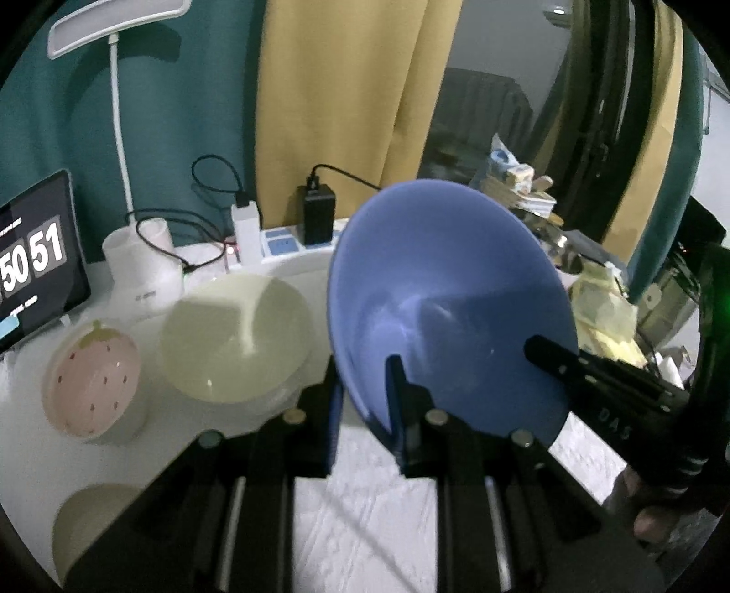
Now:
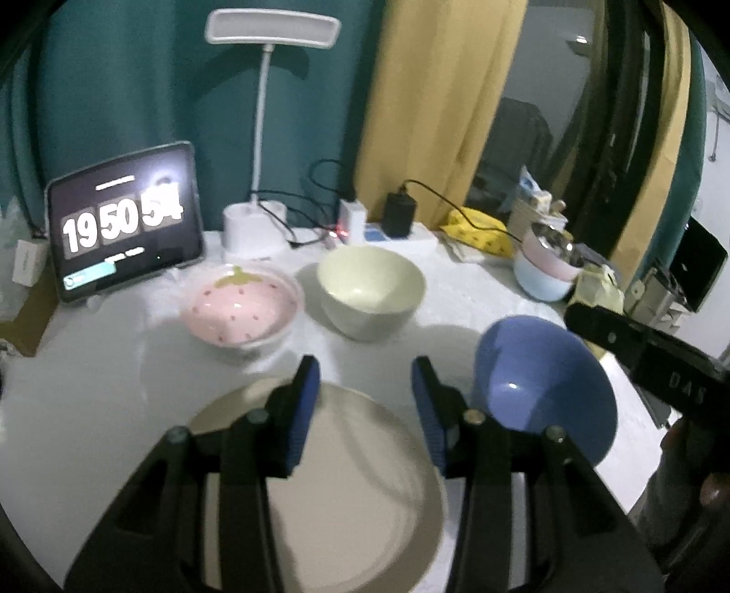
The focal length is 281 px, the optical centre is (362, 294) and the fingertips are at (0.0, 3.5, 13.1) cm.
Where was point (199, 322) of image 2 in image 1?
[66, 395]
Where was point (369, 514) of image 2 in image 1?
out of view
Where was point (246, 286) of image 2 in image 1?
[112, 342]
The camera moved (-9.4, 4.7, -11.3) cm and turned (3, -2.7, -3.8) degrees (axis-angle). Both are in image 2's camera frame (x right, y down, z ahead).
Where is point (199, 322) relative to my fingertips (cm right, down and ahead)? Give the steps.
Same point in image 1: (66, 395)
Lens distortion: too large to triangulate
Estimated depth ≈ 23.9 cm
Right of the camera ≈ -15.9 cm
Down from the camera ≈ 2.7 cm
Offset = (right, down, depth) - fingertips = (-15.9, 2.7, 23.9) - (0.0, 3.5, 13.1) = (-15.9, -0.8, 10.8) cm
If I closed now, would that point be between the fingertips? no
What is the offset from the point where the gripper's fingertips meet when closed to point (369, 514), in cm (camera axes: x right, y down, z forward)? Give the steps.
Same point in image 1: out of view, so can't triangulate
Estimated depth ≈ 16.1 cm
Right of the camera ≈ 0.5 cm
Down from the camera ≈ 16.4 cm
Offset = (right, down, depth) - fingertips = (0.5, 16.4, 16.1) - (0.0, 3.5, 13.1) = (0.5, 12.9, 3.0) cm
If I closed now, would that point be between the fingertips? no
